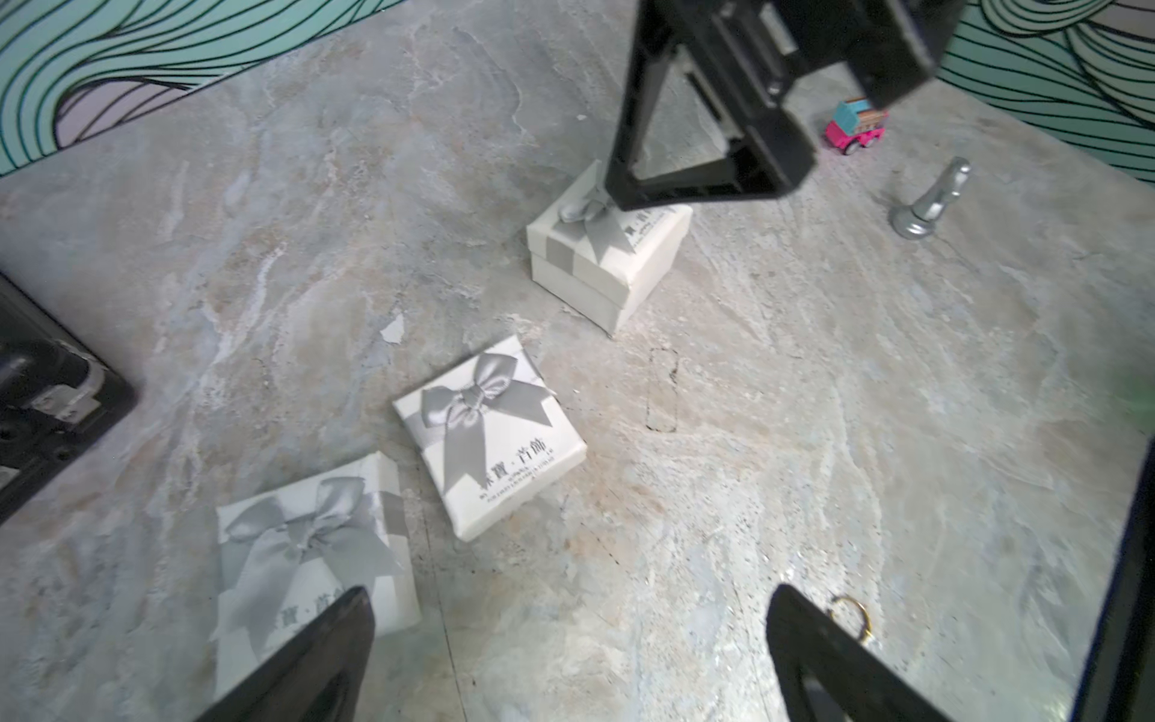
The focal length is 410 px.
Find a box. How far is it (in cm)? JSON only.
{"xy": [491, 429], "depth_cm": 20.4}
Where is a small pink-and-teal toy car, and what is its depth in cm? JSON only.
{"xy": [856, 129], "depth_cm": 34.2}
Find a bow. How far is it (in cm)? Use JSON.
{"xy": [271, 543], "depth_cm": 17.4}
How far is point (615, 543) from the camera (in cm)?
22.1
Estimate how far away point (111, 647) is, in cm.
19.3
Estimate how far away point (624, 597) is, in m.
0.210
